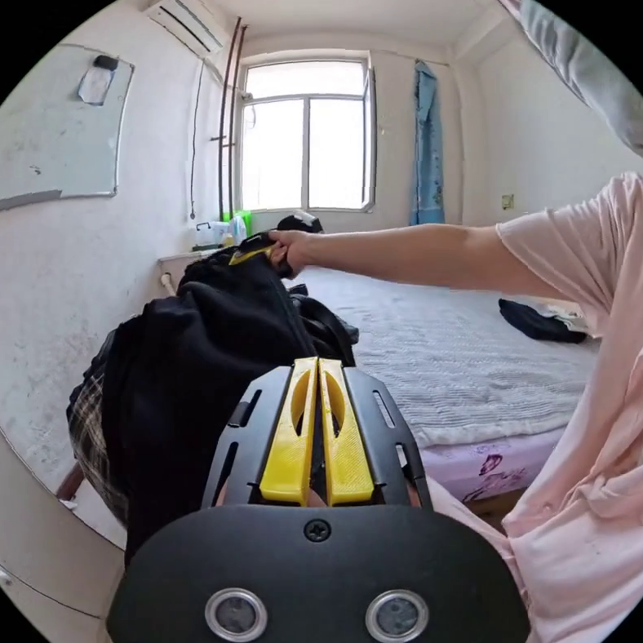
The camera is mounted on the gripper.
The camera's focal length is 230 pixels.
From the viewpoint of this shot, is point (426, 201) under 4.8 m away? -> Yes
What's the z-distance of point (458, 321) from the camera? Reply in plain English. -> Approximately 0.94 m.
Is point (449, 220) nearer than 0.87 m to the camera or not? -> No
